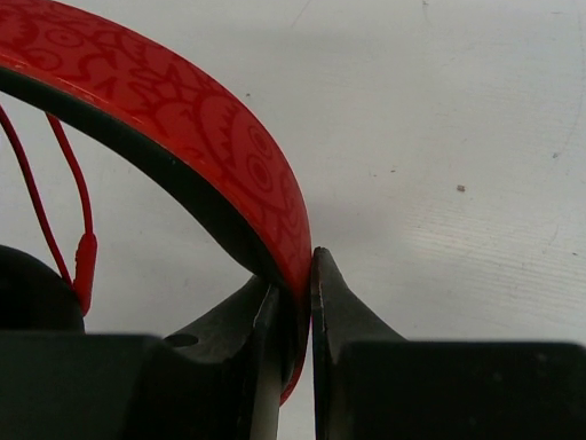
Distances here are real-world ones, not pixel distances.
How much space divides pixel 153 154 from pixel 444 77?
325 mm

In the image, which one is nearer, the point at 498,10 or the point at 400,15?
the point at 498,10

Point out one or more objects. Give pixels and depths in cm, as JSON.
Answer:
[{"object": "patterned red headband", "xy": [184, 123], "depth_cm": 9.5}]

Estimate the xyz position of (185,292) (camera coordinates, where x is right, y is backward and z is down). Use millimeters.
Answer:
(-97, -419, 66)

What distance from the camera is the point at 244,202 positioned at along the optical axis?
0.325 ft

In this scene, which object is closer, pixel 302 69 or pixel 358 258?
pixel 358 258

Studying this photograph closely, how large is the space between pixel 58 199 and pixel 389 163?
344mm

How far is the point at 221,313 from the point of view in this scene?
9.6 centimetres

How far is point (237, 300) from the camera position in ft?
0.343

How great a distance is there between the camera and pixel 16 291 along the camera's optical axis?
7.11 inches

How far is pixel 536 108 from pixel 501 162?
0.050 meters

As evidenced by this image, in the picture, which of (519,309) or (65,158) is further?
(65,158)

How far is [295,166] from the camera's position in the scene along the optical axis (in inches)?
15.59

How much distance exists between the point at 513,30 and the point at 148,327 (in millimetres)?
410

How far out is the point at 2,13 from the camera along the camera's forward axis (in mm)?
90

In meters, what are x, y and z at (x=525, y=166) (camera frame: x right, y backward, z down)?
(0.180, -0.333, -0.041)

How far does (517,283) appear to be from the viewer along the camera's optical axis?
327mm

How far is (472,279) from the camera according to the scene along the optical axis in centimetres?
33.8
